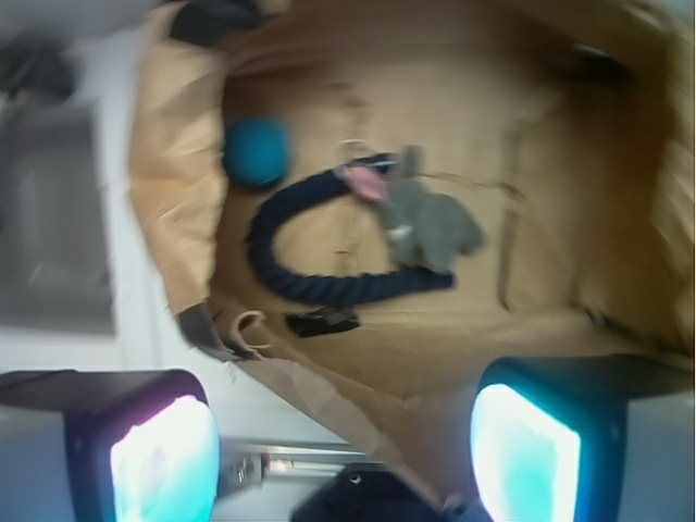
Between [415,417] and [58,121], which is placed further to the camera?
[58,121]

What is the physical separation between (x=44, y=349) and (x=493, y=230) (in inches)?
14.38

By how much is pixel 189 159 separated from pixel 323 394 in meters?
0.098

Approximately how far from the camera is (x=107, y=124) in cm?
24.0

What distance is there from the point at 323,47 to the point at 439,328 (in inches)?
7.60

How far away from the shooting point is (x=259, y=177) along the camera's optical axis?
207 millimetres

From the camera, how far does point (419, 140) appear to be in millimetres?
228

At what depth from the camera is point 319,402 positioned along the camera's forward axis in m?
0.121

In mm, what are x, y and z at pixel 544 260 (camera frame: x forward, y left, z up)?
(229, -139, 4)

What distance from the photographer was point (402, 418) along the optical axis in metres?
0.162

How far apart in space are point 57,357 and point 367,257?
0.892 feet

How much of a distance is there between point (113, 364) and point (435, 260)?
26.3 cm

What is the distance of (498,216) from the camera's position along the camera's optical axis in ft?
0.757

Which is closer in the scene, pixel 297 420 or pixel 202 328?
pixel 202 328

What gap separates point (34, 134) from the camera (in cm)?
27.5

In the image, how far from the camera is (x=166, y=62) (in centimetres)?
11.8

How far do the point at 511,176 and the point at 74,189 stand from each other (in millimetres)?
357

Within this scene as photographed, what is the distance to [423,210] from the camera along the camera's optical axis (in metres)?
0.198

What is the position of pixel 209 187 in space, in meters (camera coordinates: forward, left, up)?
(0.135, 0.046, 0.030)

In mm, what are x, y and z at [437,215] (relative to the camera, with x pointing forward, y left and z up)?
(193, -58, 27)

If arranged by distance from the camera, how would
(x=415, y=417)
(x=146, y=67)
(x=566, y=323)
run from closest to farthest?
(x=146, y=67)
(x=415, y=417)
(x=566, y=323)

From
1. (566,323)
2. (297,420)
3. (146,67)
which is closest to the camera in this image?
(146,67)

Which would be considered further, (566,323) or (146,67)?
(566,323)
